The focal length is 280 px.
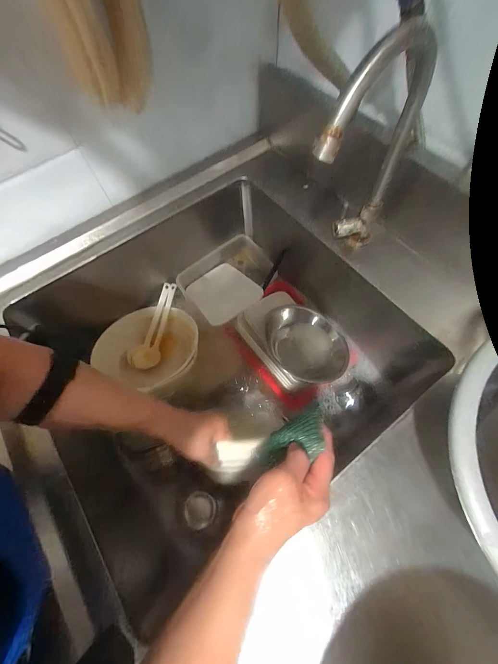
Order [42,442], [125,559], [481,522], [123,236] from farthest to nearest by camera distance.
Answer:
[123,236] > [125,559] > [42,442] > [481,522]

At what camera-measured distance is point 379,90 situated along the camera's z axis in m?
0.434

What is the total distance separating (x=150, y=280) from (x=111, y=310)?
0.349 ft

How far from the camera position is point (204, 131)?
811mm

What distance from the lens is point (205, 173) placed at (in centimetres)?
56.5

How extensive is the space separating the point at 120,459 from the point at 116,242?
382 mm

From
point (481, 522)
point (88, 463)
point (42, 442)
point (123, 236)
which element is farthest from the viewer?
point (123, 236)

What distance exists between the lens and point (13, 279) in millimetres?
448

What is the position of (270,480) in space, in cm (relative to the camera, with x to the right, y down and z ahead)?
(1.9, 13.4, 25.1)

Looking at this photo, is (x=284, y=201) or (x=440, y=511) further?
(x=284, y=201)

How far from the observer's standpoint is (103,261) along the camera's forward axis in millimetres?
508

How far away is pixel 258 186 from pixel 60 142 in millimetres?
334

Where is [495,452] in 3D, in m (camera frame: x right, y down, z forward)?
(0.271, 0.133, 0.305)

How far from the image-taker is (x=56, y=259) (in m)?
0.473

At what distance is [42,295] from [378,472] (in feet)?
1.892

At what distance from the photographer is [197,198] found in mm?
541

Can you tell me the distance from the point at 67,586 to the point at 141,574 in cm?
15.1

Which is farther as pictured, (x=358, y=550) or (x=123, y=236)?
(x=123, y=236)

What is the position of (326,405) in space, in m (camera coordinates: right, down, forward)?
(0.158, 0.150, 0.565)

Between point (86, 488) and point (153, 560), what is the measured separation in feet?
0.502

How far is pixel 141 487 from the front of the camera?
0.478m

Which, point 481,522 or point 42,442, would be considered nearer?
point 481,522

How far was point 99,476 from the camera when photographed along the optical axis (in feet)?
1.511
